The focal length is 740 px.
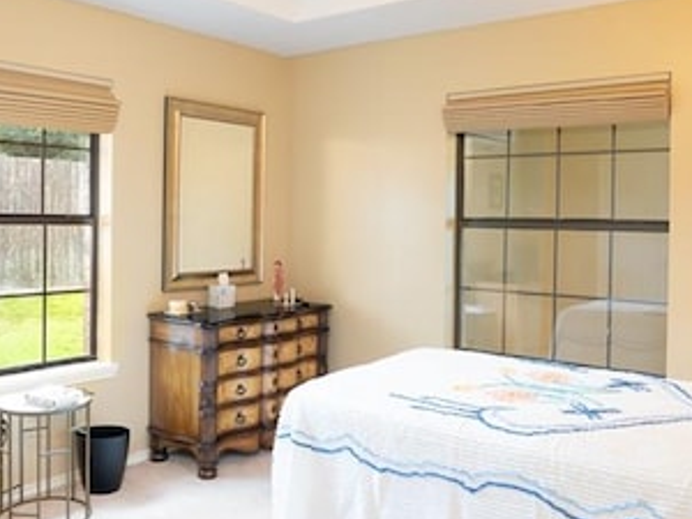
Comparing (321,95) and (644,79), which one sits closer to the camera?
(644,79)

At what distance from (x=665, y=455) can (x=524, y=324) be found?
212 centimetres

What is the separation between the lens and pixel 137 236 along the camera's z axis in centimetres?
404

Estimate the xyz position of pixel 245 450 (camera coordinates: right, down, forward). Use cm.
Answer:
(-56, 106, 419)

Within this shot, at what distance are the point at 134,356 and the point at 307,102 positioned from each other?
6.45 ft

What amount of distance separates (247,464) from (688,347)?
2330mm

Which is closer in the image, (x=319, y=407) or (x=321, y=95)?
(x=319, y=407)

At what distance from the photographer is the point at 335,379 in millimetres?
2870

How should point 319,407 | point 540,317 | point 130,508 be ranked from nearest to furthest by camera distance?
point 319,407 → point 130,508 → point 540,317

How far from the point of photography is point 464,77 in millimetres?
4144

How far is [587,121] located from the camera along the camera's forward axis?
3690 mm

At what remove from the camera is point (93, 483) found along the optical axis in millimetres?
3630

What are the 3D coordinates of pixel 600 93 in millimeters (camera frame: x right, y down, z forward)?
(1261, -829, 3648)

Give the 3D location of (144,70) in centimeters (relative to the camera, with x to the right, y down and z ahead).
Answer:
(-111, -105, 400)

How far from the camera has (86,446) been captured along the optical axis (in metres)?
3.52

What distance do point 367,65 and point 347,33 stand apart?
0.98 ft

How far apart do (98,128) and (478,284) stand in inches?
90.4

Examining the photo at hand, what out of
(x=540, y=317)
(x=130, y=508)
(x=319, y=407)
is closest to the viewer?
(x=319, y=407)

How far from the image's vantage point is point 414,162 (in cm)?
438

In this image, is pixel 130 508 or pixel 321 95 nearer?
pixel 130 508

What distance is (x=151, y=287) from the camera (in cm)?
415

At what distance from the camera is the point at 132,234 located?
4.01m

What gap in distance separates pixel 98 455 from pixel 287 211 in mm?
2026
